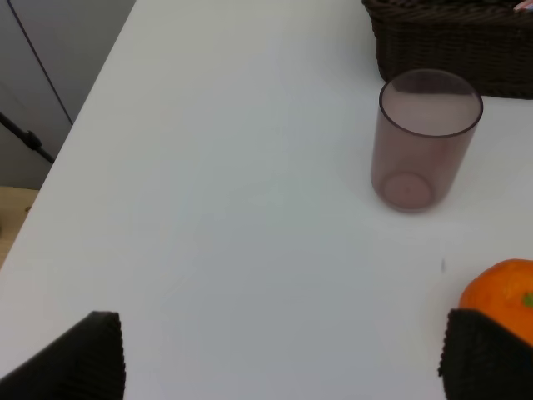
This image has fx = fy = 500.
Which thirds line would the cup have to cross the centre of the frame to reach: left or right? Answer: Left.
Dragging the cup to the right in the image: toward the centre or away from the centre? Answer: Away from the centre.
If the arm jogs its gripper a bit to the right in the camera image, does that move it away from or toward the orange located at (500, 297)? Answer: Toward.
